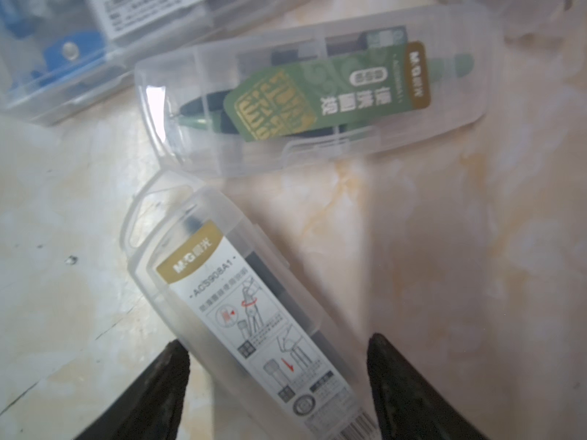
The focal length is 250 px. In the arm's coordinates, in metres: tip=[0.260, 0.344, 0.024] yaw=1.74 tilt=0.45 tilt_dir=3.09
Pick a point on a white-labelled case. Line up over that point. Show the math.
White-labelled case: pixel (239, 304)
Where the gripper would land: (280, 353)
Gap right in the image: about -0.016 m
Gap up in the image: about 0.022 m
Image right, in the arm's axes = (cos(yaw), sin(yaw)) = (cos(1.74), sin(1.74)) = (-0.168, 0.986)
Image up, in the arm's axes = (-sin(yaw), cos(yaw)) = (-0.986, -0.168)
Move = gap right * image right + gap up * image up = -0.016 * (-0.168, 0.986) + 0.022 * (-0.986, -0.168) = (-0.019, -0.019) m
New position = tip + move = (0.260, 0.344) + (-0.019, -0.019) = (0.241, 0.325) m
Length of the move = sqrt((-0.019)^2 + (-0.019)^2) = 0.027 m
Lined up to begin with (within 0.02 m)? 0.027 >= 0.02, so no
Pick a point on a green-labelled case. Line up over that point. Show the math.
Green-labelled case: pixel (315, 95)
Where the gripper would land: (280, 353)
Gap right in the image: about 0.011 m
Gap up in the image: about 0.089 m
Image right, in the arm's axes = (cos(yaw), sin(yaw)) = (cos(1.74), sin(1.74)) = (-0.168, 0.986)
Image up, in the arm's axes = (-sin(yaw), cos(yaw)) = (-0.986, -0.168)
Move = gap right * image right + gap up * image up = 0.011 * (-0.168, 0.986) + 0.089 * (-0.986, -0.168) = (-0.090, -0.004) m
New position = tip + move = (0.260, 0.344) + (-0.090, -0.004) = (0.170, 0.340) m
Length of the move = sqrt((-0.090)^2 + (-0.004)^2) = 0.090 m
Lined up to begin with (within 0.02 m)? 0.090 >= 0.02, so no
